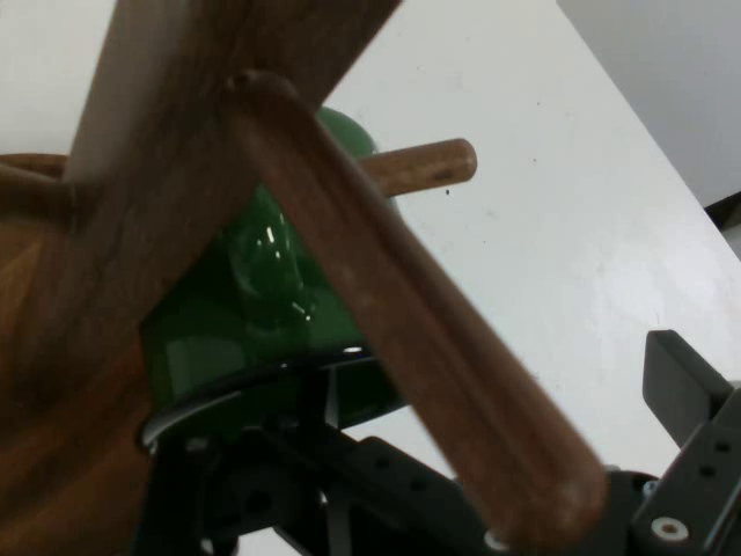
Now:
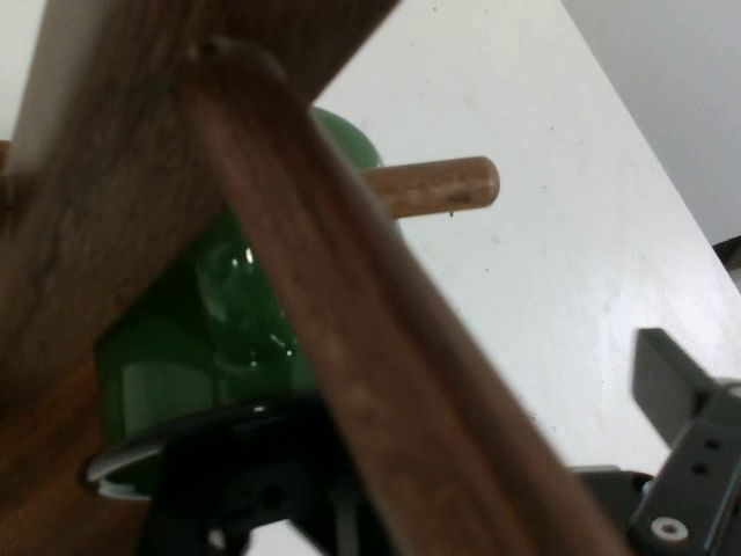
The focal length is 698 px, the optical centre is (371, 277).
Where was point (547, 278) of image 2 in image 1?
[541, 247]
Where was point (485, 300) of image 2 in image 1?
[484, 271]
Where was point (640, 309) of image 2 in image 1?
[635, 273]
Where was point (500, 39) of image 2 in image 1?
[484, 22]
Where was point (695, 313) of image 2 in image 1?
[688, 272]
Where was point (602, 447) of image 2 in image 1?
[603, 403]
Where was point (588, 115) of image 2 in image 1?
[574, 89]
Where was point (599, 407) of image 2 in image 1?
[598, 365]
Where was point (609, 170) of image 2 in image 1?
[597, 141]
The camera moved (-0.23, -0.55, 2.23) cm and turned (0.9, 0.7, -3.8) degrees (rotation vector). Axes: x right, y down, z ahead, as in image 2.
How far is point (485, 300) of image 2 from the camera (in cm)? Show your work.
Match in image 1: (484, 271)
Lens distortion: small
Corrected for the turn = (484, 271) rotated by (-0.9, -0.7, 3.8) degrees = (475, 289)
Shift in y = 289 − 300 = -11 px
Pixels from centre = 289 − 277 = 12 px
Depth = (focal length × move down − pixels from centre × move ahead) ÷ shift = (698 × (-0.55) − 12 × 2.23) ÷ (-11) = (-383.9 − 26.76) ÷ (-11) = -410.66 ÷ (-11) = 37.3 cm
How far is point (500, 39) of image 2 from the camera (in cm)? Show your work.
Match in image 1: (484, 22)
Lens distortion: small
Corrected for the turn = (484, 22) rotated by (-0.9, -0.7, 3.8) degrees = (491, 43)
Shift in x = 491 − 500 = -9 px, too small to triangulate
Depth ≈ 45.1 cm
